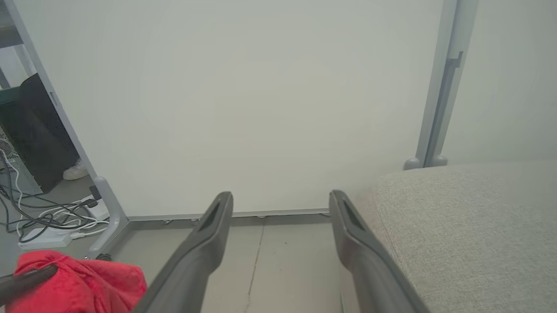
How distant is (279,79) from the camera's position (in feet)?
1.895

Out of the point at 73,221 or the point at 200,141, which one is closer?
the point at 200,141

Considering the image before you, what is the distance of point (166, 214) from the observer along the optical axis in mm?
787

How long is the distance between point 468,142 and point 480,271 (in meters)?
0.553

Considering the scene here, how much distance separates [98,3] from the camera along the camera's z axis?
20.03 inches

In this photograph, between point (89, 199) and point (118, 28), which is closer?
point (118, 28)

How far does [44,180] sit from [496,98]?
1.850 metres

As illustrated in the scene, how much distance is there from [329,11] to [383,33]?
0.426 feet

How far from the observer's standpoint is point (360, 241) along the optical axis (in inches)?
3.15

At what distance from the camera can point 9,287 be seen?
180 mm

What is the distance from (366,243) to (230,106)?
22.66 inches

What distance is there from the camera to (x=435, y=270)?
230 mm

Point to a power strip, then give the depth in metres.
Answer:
(47,240), 0.815 metres

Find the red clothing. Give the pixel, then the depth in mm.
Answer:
(84, 293), 209 mm

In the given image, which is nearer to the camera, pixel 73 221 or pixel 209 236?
pixel 209 236

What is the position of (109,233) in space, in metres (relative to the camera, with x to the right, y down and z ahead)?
(-0.526, 0.240, 0.730)

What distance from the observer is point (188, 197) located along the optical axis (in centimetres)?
75.2

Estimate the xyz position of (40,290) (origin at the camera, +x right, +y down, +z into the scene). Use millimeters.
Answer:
(-205, 116, 193)

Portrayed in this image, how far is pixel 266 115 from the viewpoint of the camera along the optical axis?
620mm
